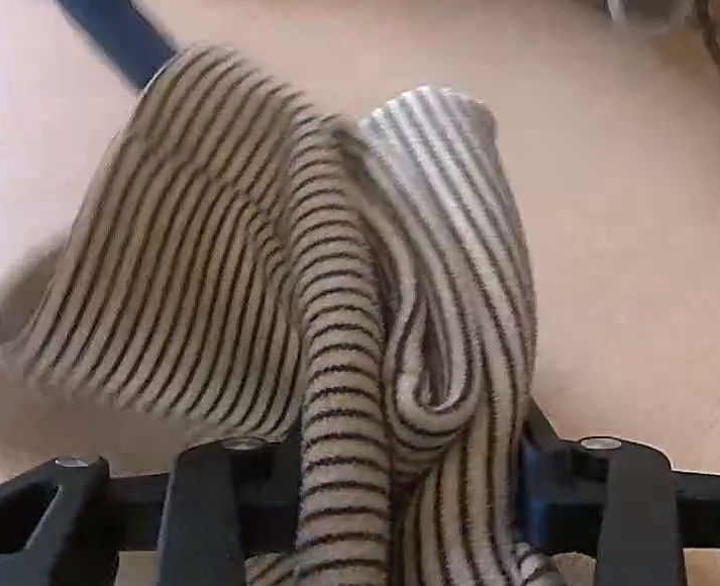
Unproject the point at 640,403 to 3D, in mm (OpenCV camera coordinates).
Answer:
(113, 47, 290)

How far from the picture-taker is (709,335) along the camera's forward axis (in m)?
0.311

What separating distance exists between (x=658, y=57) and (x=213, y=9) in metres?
0.256

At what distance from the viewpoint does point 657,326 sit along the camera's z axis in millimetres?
310

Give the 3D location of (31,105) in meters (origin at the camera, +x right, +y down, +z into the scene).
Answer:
(-0.162, -0.088, 0.335)

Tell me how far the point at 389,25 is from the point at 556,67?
0.094 m

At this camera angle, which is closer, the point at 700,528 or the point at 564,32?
the point at 700,528

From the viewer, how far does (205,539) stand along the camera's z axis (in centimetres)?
7.6

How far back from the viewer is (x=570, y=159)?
0.353 m

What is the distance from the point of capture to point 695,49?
406mm

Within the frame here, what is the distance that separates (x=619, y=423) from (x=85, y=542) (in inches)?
9.73

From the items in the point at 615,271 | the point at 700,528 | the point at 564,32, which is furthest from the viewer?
the point at 564,32

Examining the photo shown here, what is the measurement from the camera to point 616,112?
0.373m

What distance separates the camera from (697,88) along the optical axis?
0.389 metres

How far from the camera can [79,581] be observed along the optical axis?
7.3cm

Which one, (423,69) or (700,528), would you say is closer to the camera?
(700,528)

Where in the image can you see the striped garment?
(311,256)

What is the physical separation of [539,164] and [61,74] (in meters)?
0.243
